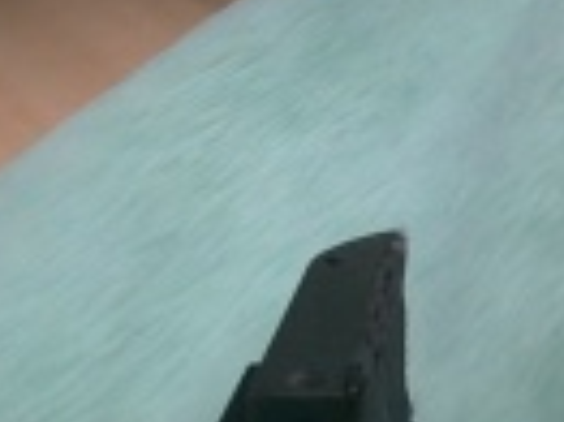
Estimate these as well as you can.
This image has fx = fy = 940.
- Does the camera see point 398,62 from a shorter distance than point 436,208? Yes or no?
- no
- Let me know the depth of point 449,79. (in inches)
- roughly 6.7 in
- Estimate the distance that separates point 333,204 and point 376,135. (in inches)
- roughly 0.6 in
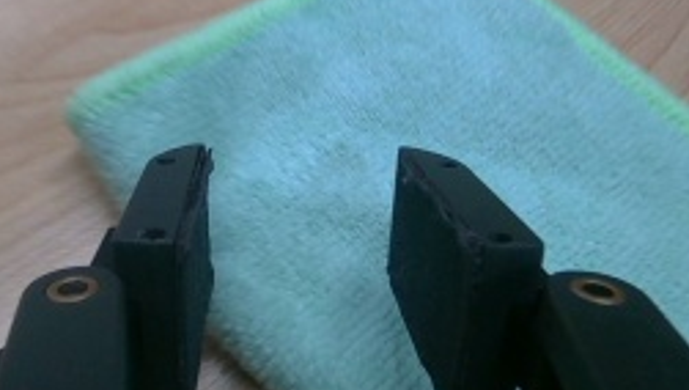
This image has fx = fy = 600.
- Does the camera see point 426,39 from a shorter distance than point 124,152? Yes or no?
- no
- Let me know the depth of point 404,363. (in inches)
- roughly 4.1 in
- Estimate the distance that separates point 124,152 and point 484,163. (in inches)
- roughly 3.0 in
